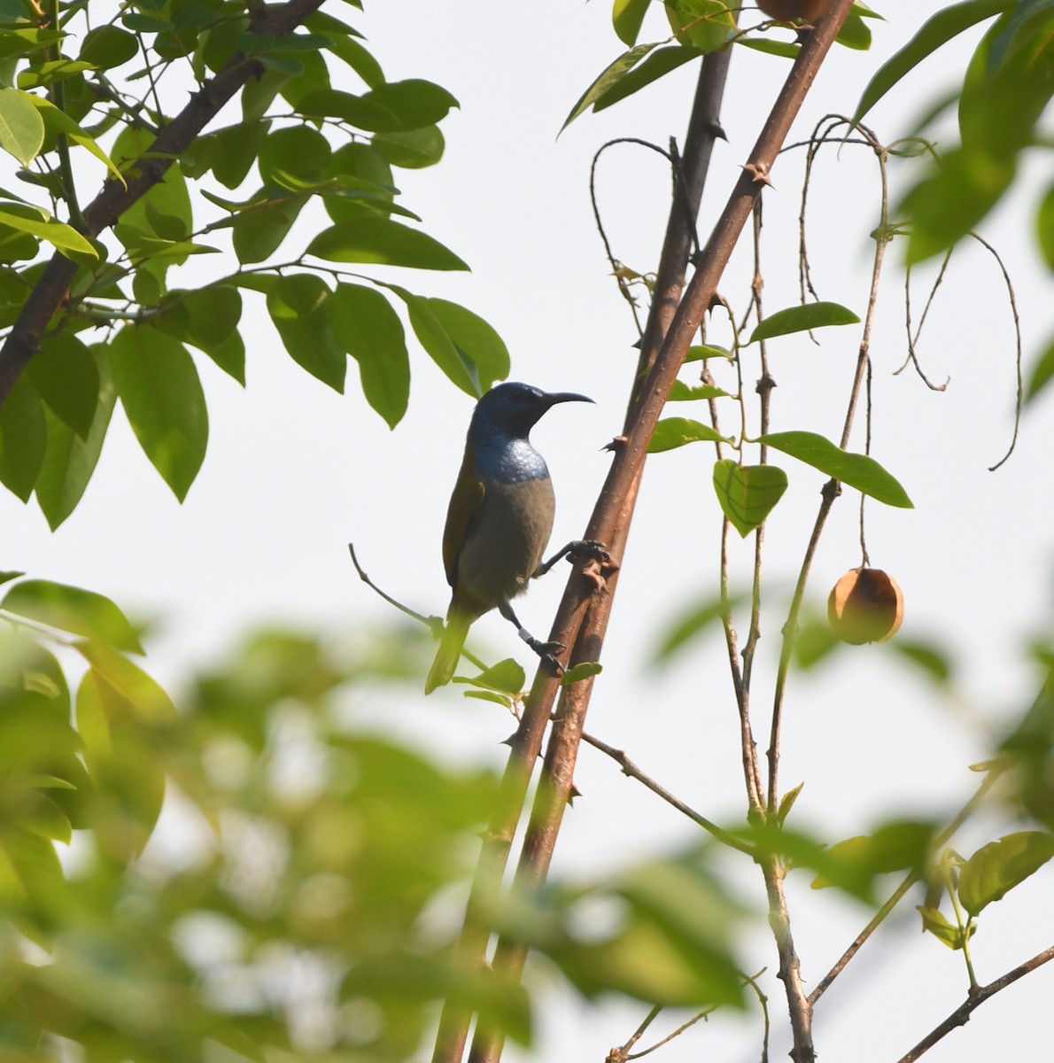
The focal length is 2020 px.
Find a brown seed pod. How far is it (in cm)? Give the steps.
Location: (865, 607)
Opposite edges: (834, 632), (895, 581)
Span in the image = sqrt((895 - 834)^2 + (632 - 581)^2) = 80 px
Physical span ≈ 2.8 cm
Distance from the camera = focal length * physical span / span in the image = 2020 * 2.8 / 80 = 70.7 cm
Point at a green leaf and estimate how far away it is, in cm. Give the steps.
Location: (163, 403)
Opposite edges: (131, 324), (188, 490)
Span in the image = sqrt((188 - 131)^2 + (490 - 324)^2) = 176 px
Physical span ≈ 6.8 cm
Distance from the camera = focal length * physical span / span in the image = 2020 * 6.8 / 176 = 78.0 cm
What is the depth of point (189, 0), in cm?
75.9
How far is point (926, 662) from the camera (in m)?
0.403
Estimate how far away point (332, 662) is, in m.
0.410
